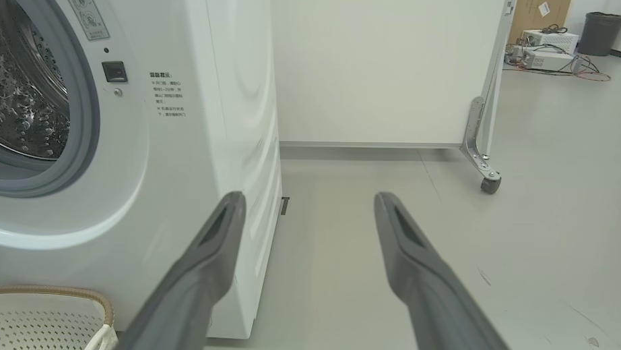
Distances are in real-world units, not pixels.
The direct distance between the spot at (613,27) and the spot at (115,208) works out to 328.8 cm.
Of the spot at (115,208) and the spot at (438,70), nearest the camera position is the spot at (115,208).
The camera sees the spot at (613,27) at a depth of 236.2 cm.
